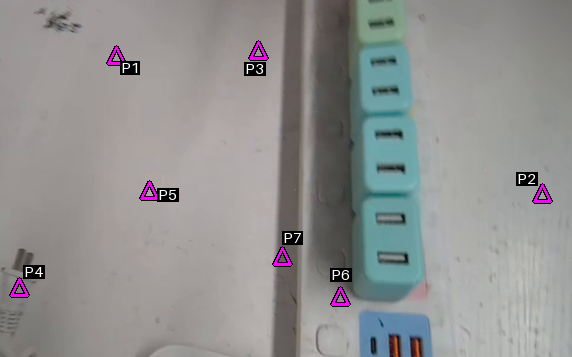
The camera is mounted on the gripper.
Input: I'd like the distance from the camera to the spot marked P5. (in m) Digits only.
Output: 0.301
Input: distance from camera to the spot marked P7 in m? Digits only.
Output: 0.277
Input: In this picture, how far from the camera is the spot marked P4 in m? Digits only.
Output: 0.252
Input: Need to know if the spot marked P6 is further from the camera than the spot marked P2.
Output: no
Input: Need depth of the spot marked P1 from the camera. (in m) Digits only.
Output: 0.358
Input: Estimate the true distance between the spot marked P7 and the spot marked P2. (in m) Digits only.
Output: 0.157
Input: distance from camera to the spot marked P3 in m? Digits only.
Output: 0.349
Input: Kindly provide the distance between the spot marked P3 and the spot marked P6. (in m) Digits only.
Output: 0.207
